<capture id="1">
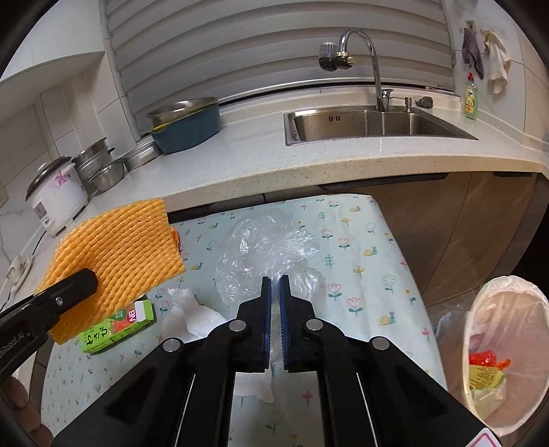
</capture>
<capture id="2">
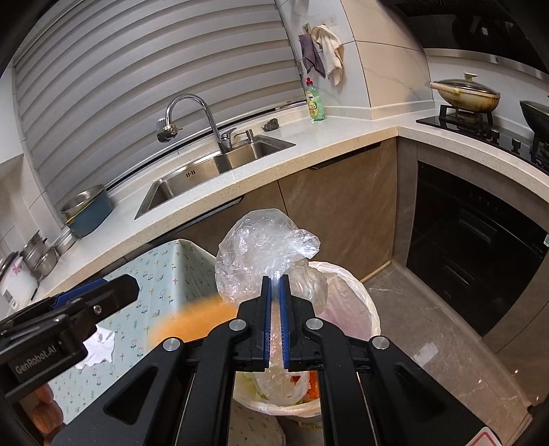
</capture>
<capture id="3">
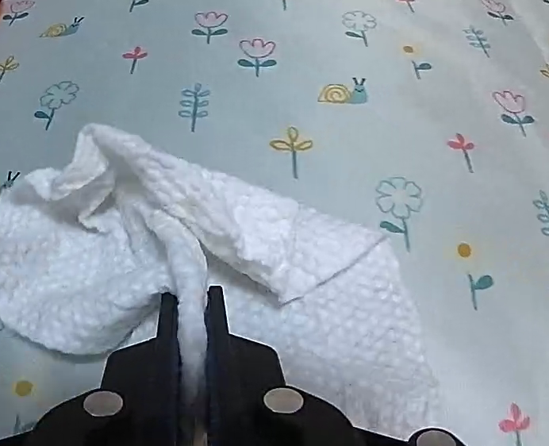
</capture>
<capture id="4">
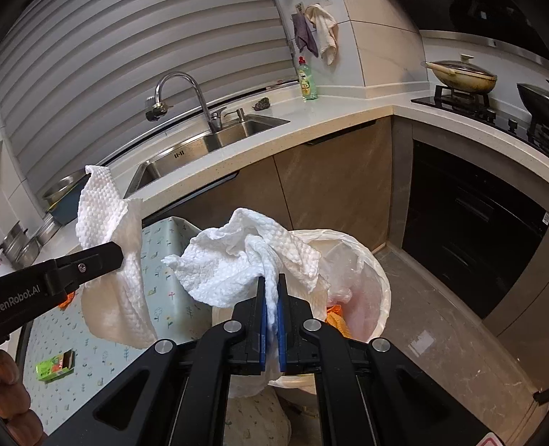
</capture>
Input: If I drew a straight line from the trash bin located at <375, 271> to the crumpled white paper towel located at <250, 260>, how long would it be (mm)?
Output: The trash bin located at <375, 271> and the crumpled white paper towel located at <250, 260> are 214mm apart.
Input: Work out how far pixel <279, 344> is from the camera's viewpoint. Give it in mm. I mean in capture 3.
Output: Relative to the camera, pixel <279, 344> sits at a depth of 125mm.
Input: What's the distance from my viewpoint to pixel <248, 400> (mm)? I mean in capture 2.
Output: Pixel <248, 400> has a depth from the camera of 197mm.
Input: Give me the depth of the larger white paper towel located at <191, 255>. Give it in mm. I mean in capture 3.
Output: The depth of the larger white paper towel located at <191, 255> is 123mm.
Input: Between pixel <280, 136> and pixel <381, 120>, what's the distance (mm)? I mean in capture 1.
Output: As the crow flies, pixel <280, 136> to pixel <381, 120> is 472mm.
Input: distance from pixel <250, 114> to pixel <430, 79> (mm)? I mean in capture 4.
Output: The distance separating pixel <250, 114> and pixel <430, 79> is roughly 1041mm.
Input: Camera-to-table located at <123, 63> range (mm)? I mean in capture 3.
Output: The depth of the table located at <123, 63> is 192mm.
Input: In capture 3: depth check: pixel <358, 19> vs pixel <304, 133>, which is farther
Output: Of pixel <358, 19> and pixel <304, 133>, the one farther from the camera is pixel <358, 19>.
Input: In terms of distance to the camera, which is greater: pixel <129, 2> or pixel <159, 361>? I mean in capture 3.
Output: As for pixel <129, 2> and pixel <159, 361>, the farther away is pixel <129, 2>.
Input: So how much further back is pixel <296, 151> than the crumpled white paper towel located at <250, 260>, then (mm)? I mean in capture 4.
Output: The camera's distance to pixel <296, 151> is greater than its distance to the crumpled white paper towel located at <250, 260> by 475mm.
